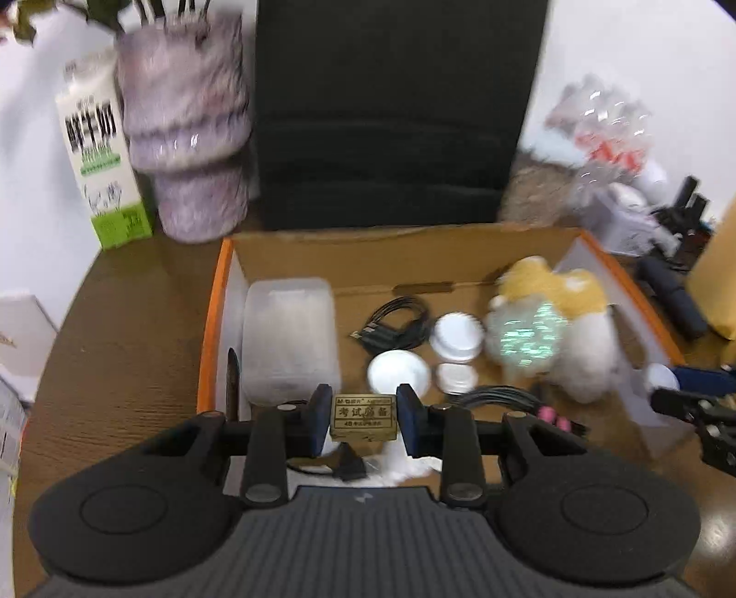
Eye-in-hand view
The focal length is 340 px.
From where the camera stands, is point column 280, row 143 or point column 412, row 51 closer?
point column 412, row 51
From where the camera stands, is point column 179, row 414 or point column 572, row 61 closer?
point column 179, row 414
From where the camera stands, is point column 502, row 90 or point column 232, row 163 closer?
point column 502, row 90
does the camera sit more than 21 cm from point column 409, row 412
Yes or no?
no
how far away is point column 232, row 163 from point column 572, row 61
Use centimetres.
45 cm
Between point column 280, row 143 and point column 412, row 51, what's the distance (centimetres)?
14 cm
